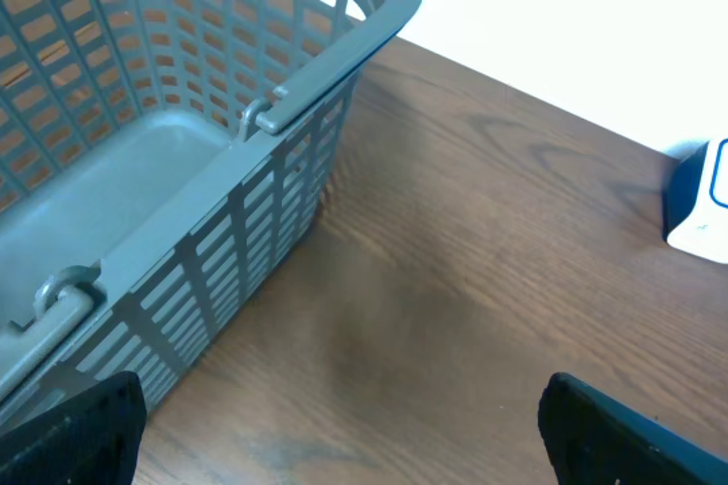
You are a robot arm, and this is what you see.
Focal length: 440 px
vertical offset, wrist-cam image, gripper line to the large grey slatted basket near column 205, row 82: Up 2.3 cm
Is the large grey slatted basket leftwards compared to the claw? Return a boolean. True
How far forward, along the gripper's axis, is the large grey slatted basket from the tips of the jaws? 39.9 cm
